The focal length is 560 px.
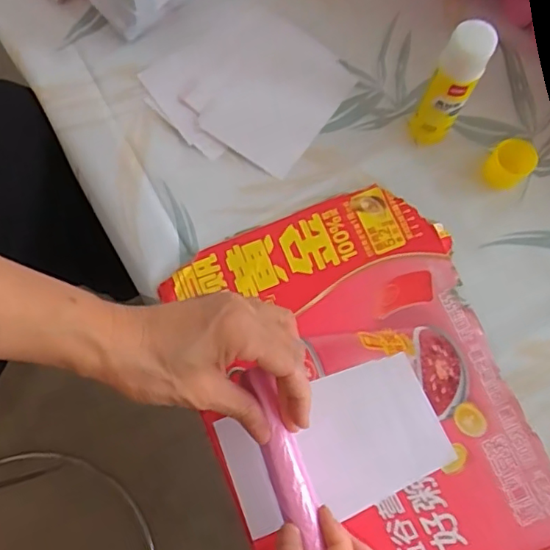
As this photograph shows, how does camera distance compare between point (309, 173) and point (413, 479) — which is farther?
point (309, 173)

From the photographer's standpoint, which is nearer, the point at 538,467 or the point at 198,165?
the point at 538,467

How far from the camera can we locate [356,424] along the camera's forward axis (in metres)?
0.385

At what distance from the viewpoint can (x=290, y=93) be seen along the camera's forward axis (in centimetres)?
44.9

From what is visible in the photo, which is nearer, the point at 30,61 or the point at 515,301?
the point at 515,301

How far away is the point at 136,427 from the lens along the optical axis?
0.803 m

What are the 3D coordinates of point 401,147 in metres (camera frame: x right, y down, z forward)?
(0.098, -0.099, 0.436)

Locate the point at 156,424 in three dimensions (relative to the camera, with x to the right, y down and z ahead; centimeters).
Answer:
(-16.8, 21.3, 80.2)

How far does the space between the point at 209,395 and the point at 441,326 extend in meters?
0.176

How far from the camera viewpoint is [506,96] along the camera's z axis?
1.452ft

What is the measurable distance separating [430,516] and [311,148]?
27.4 centimetres

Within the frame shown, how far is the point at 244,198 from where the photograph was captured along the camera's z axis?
0.425m

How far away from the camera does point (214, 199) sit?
0.422 metres

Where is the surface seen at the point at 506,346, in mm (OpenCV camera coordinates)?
(162, 50, 395)

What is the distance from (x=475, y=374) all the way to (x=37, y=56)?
41.2cm

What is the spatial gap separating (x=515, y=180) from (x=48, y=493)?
2.439ft

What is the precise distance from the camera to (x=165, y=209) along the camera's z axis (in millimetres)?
417

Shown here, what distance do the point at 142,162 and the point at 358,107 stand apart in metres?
0.173

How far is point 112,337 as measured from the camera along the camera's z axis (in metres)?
0.289

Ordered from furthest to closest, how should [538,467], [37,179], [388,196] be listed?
[37,179] → [388,196] → [538,467]

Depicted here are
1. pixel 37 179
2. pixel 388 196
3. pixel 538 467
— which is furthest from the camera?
pixel 37 179

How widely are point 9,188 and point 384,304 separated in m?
0.313

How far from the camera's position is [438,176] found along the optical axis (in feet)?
1.407
